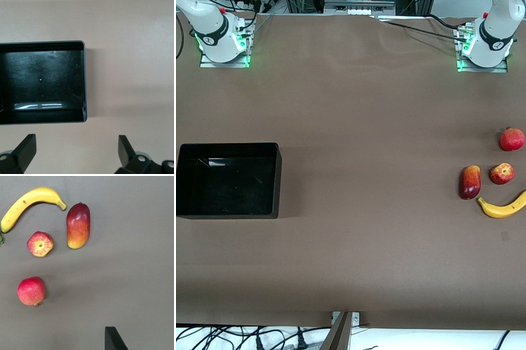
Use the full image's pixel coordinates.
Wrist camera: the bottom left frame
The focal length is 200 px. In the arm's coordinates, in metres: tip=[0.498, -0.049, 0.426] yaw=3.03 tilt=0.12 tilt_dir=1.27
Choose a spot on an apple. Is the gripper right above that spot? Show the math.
Apple: at (40, 243)
Going straight down, the gripper lands at: (59, 245)
Offset right in the image ≈ -0.046 m
Offset up in the image ≈ 0.016 m
Image right, in the arm's axes = (cos(yaw), sin(yaw)) = (cos(3.03), sin(3.03)) = (-0.994, 0.111)
Image up, in the arm's axes = (-sin(yaw), cos(yaw)) = (-0.111, -0.994)
Move = offset right * image right + offset up * image up = -0.046 * (-0.994, 0.111) + 0.016 * (-0.111, -0.994) = (0.044, -0.021) m
Target = tip + move = (0.498, -0.049) + (0.044, -0.021) = (0.542, -0.070) m
Length of the move = sqrt(0.044^2 + (-0.021)^2) = 0.049 m
Lined up (within 0.02 m)? 0.049 >= 0.02, so no
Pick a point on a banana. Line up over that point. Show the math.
Banana: at (25, 201)
Going straight down, the gripper lands at: (59, 245)
Offset right in the image ≈ -0.084 m
Offset up in the image ≈ 0.124 m
Image right, in the arm's axes = (cos(yaw), sin(yaw)) = (cos(3.03), sin(3.03)) = (-0.994, 0.111)
Image up, in the arm's axes = (-sin(yaw), cos(yaw)) = (-0.111, -0.994)
Move = offset right * image right + offset up * image up = -0.084 * (-0.994, 0.111) + 0.124 * (-0.111, -0.994) = (0.070, -0.133) m
Target = tip + move = (0.498, -0.049) + (0.070, -0.133) = (0.568, -0.182) m
Length of the move = sqrt(0.070^2 + (-0.133)^2) = 0.150 m
Lined up already (within 0.02 m)? 0.150 >= 0.02, so no
